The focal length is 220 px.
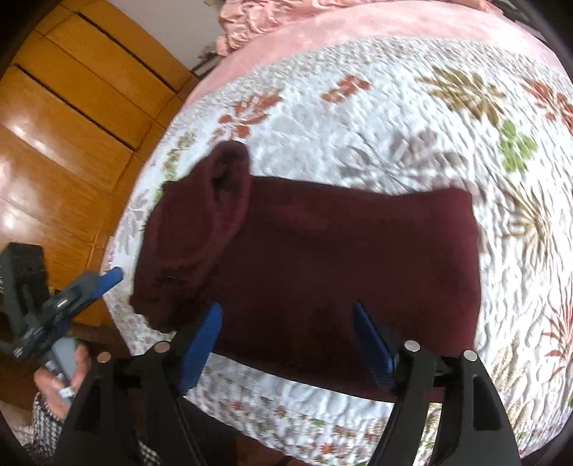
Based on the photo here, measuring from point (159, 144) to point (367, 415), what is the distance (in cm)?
84.7

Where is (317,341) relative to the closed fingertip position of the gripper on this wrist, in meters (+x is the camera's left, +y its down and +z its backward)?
(-0.021, 0.033, -0.017)

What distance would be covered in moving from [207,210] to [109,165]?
5.397ft

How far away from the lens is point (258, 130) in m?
0.311

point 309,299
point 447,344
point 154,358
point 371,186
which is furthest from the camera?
point 371,186

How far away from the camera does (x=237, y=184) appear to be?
220 mm

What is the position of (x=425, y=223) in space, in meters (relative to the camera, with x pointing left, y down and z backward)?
(-0.102, -0.015, -0.137)

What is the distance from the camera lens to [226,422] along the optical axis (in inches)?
6.81

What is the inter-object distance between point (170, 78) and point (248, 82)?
185.5cm

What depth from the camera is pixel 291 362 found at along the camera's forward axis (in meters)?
0.150

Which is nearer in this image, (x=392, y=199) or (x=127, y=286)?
(x=392, y=199)

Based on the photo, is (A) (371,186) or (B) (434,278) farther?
(A) (371,186)

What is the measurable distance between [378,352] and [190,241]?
19.2 cm

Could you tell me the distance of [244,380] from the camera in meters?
0.179

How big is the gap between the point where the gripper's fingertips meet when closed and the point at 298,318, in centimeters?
3.5

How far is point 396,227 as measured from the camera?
0.148m

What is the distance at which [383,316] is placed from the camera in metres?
0.131

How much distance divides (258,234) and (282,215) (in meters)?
0.028

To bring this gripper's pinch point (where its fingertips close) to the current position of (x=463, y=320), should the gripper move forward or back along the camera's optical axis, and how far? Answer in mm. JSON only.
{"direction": "back", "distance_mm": 27}

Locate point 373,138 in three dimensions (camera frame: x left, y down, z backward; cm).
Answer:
(-9.6, -11.6, -20.7)

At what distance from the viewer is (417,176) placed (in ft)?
0.557

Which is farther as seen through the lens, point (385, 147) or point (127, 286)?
point (127, 286)

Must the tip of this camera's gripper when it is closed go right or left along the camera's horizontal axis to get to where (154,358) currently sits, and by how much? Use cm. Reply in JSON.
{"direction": "left", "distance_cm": 5.2}

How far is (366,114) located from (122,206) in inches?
67.89

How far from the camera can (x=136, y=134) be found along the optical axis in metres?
1.301

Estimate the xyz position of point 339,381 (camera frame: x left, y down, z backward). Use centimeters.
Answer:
(-3.7, 9.6, -12.9)

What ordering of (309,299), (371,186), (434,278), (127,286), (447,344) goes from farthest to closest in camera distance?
(127,286) > (371,186) > (309,299) > (434,278) > (447,344)
